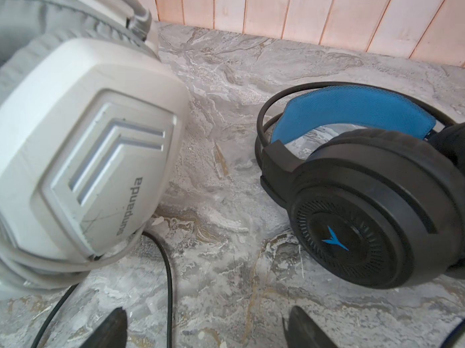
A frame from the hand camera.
> If the box drawn around the black headphones at (404, 209) is expanded until it covers the white headphones at (60, 168) too, which vertical edge of the box stays where it was, the left or right one?
right
> With a horizontal ruler's zero at the left edge of the photo, which has the smaller reading, the black headphones at (404, 209) or the white headphones at (60, 168)?
the white headphones
